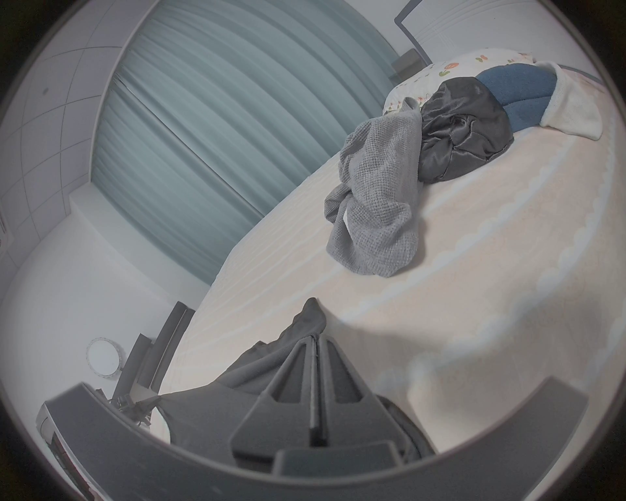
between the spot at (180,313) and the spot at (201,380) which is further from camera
spot at (180,313)

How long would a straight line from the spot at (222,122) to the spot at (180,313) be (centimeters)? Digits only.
223.1

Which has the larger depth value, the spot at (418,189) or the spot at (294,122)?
spot at (294,122)

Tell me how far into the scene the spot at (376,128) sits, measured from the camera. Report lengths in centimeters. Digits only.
16.2

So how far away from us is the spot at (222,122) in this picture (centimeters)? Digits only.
107.7

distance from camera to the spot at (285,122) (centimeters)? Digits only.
109.5

